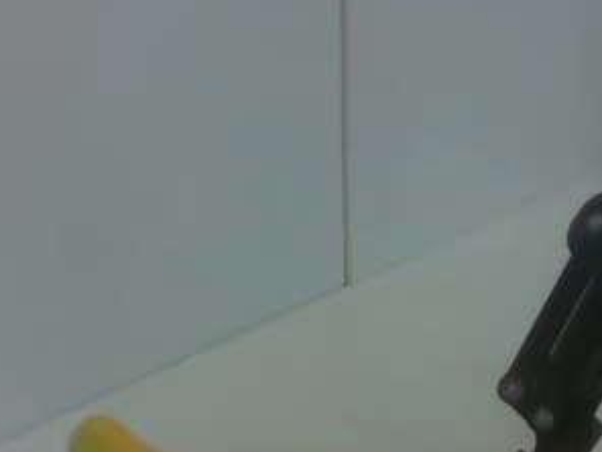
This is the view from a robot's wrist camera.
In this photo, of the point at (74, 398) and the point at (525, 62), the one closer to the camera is the point at (74, 398).
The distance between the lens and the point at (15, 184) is forty-eight centimetres.
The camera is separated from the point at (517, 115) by eighty centimetres.
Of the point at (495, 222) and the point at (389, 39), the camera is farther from the point at (495, 222).
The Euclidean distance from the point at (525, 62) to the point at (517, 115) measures three centimetres.
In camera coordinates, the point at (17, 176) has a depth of forty-nine centimetres.
